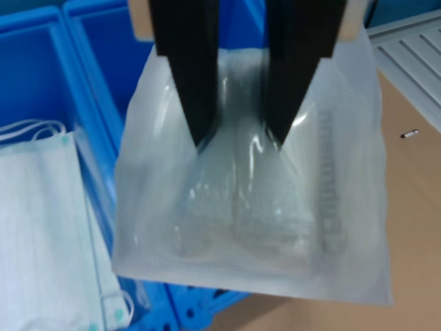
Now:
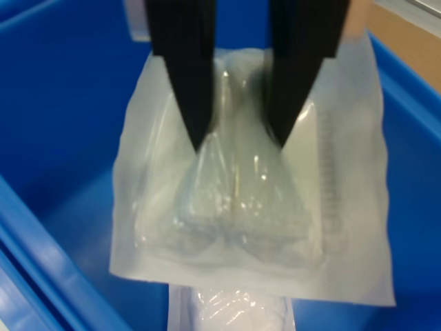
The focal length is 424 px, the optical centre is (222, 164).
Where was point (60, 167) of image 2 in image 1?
[120, 96]
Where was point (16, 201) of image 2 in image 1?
[102, 87]
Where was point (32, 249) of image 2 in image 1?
[103, 106]
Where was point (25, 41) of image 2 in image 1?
[125, 20]
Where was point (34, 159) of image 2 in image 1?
[108, 86]
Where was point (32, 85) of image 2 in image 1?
[121, 43]
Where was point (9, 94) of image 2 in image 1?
[109, 44]
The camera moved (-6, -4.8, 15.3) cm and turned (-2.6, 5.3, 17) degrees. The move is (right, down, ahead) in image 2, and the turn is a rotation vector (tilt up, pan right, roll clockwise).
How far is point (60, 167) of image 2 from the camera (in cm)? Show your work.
Match in image 1: (120, 96)
Lens distortion: small
With the camera's turn undone = (120, 96) rotated by (2.6, -5.3, -17) degrees = (58, 114)
Disparity in y = 114 − 167 = -53 px
Pixels from centre = 114 − 164 = -50 px
Depth = (focal length × move down − pixels from centre × move ahead) ÷ disparity = (424 × (-4.8) − (-50) × 15.3) ÷ (-53) = (-2035.2 − (-765)) ÷ (-53) = -1270.2 ÷ (-53) = 24.0 cm
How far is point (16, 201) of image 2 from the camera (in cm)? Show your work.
Match in image 1: (102, 87)
Lens distortion: small
With the camera's turn undone = (102, 87) rotated by (2.6, -5.3, -17) degrees = (37, 110)
Disparity in y = 110 − 201 = -91 px
Pixels from centre = 110 − 164 = -54 px
Depth = (focal length × move down − pixels from centre × move ahead) ÷ disparity = (424 × (-4.8) − (-54) × 15.3) ÷ (-91) = (-2035.2 − (-826.2)) ÷ (-91) = -1209 ÷ (-91) = 13.3 cm
